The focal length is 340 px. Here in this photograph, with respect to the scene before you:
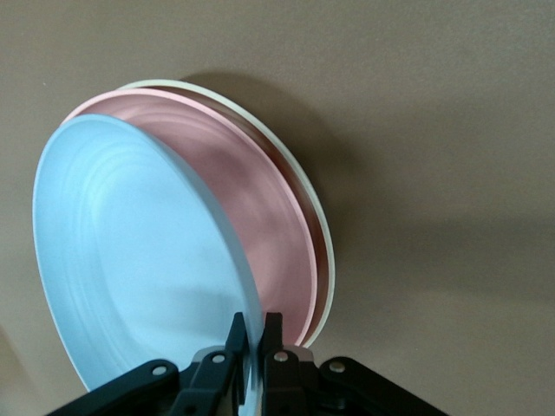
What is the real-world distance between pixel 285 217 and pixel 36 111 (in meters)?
0.25

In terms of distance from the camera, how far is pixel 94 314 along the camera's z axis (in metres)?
0.24

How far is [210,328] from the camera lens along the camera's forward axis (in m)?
0.20

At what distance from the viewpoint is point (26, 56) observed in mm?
269

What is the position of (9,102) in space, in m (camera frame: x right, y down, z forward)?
(-0.243, -0.096, 0.300)

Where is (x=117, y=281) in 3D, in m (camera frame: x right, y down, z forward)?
(-0.115, 0.051, 0.236)

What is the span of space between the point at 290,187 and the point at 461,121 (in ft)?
0.29

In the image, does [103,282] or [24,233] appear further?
[24,233]

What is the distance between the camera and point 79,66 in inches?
9.70

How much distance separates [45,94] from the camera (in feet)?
0.90

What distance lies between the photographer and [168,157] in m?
0.14

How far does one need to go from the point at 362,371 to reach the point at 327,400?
15 mm

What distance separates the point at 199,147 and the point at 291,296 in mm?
105

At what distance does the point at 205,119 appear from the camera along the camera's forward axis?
193 mm

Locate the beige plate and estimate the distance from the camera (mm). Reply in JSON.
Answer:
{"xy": [323, 226], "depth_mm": 187}

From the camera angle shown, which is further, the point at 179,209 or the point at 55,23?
the point at 55,23

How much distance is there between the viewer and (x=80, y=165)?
203 millimetres

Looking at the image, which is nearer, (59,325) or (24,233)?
(59,325)
